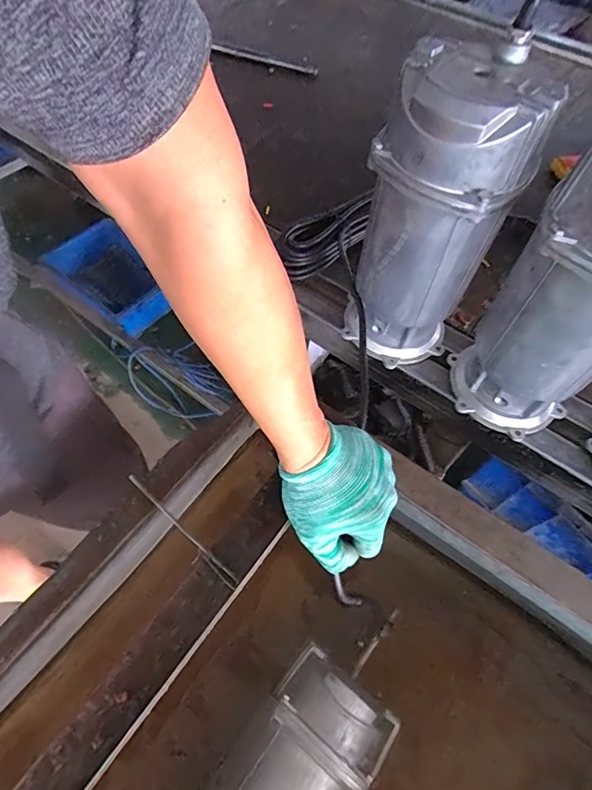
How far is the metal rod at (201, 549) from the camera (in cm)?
44.2
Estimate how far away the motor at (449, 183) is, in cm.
46.2
